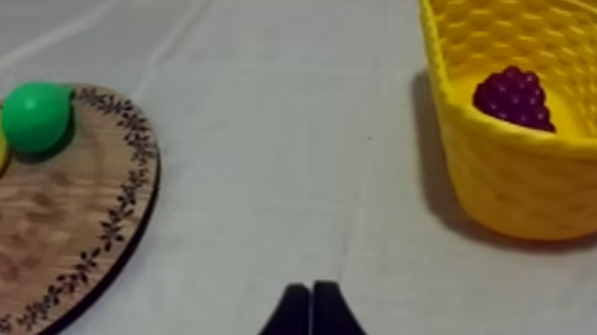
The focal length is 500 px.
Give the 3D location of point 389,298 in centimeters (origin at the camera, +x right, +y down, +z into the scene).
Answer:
(5.3, 7.7, 28.6)

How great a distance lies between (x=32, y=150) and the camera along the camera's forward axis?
0.382 m

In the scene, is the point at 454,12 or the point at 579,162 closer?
the point at 579,162

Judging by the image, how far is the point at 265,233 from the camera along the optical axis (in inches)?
12.87

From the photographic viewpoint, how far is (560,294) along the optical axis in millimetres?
276

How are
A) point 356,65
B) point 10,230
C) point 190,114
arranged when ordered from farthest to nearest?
point 356,65
point 190,114
point 10,230

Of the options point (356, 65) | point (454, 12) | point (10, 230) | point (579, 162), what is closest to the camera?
point (579, 162)

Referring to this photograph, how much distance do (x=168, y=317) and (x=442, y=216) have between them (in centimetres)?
18.9

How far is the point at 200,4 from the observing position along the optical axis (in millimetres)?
575

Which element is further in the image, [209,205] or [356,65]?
[356,65]

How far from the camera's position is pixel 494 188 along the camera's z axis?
27.3cm

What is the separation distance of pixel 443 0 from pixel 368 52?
4.48 inches

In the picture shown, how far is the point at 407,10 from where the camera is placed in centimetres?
53.5

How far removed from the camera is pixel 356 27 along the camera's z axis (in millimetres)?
514

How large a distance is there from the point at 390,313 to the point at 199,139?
0.209 meters

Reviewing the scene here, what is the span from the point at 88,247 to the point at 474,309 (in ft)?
0.822

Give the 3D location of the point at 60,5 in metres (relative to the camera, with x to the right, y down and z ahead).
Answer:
(-0.335, -0.226, 0.621)

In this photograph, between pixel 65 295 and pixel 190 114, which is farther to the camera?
pixel 190 114

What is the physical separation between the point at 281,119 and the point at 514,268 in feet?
0.713

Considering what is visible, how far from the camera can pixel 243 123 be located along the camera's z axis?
1.344ft

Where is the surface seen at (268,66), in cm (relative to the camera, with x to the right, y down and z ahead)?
(-2.9, -9.5, 46.7)

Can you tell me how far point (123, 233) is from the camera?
320 mm

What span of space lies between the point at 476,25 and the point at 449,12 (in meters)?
0.032
